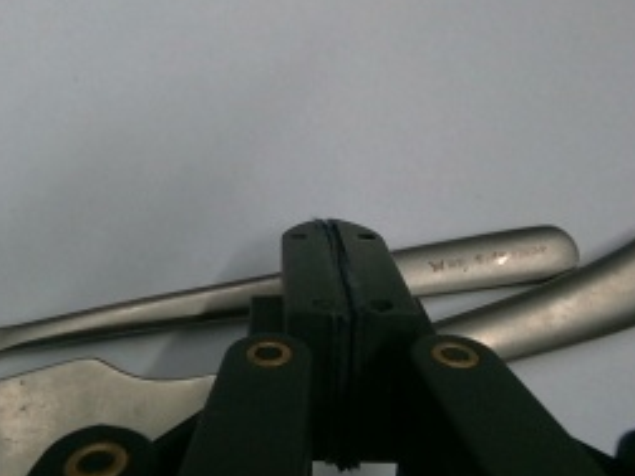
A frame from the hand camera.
Range to the silver metal fork at column 127, row 318? In m, please. No need to be exact. 0.11 m.
Is the spot at column 255, row 290 nearer to the point the photo was taken from than the spot at column 253, row 36? Yes.
Okay, how far behind the spot at column 467, row 389 does the spot at column 593, row 26 sit? In m, please. No need to be exact. 0.11 m.
please estimate depth for the spot at column 469, row 142
In m, please. No need to be exact. 0.15 m.
What is the depth value of the spot at column 119, row 449? In m, please. No need to be exact. 0.06 m.
What's the 3D distance the silver metal fork at column 127, row 318 to the spot at column 119, row 449? In m, please. No need to be exact. 0.06 m.
Quick one: depth of the spot at column 28, row 23? In m, please. No need to be exact. 0.14 m.
